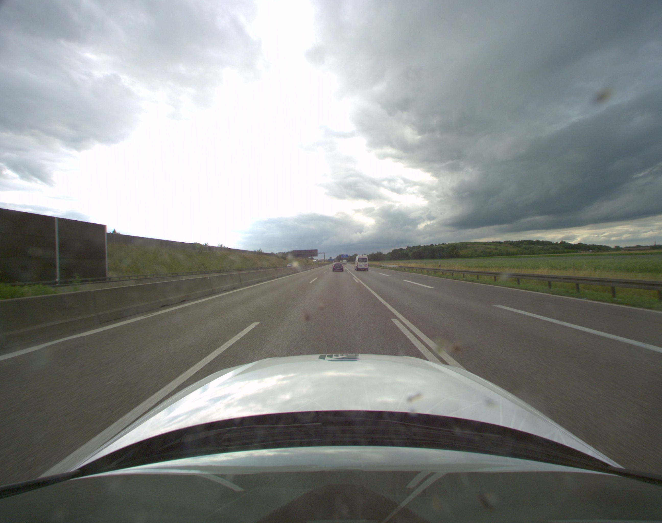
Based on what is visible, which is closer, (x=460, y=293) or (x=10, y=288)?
(x=10, y=288)

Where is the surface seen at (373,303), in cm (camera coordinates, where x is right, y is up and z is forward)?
(142, -160, 933)

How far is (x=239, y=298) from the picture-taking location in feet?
36.9

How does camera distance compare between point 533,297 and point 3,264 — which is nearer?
point 533,297

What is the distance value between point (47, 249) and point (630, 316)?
38.9 m

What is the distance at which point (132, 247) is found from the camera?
44834mm

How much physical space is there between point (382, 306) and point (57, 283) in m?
31.1

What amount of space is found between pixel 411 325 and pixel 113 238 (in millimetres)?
54316

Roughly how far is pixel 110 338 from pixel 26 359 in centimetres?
127

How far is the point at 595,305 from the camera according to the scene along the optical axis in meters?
8.06

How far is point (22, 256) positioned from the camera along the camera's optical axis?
70.4ft

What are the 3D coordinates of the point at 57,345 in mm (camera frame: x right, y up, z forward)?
(-5551, -1686, 4934)

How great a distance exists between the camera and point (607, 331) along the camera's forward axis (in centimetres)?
530

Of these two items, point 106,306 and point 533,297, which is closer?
point 106,306

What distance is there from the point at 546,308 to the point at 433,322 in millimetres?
4375

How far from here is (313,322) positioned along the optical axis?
6479 mm

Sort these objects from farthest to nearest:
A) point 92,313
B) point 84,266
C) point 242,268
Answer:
point 242,268, point 84,266, point 92,313

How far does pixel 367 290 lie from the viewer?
13.6m

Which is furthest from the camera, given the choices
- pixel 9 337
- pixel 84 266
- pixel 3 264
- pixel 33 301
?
pixel 84 266

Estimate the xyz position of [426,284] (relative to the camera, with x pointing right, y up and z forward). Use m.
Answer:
(5.99, -1.62, 16.41)

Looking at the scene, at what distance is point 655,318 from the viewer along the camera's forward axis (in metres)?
6.28

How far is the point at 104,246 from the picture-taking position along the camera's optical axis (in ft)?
95.0

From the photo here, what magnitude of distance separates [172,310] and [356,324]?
6709mm
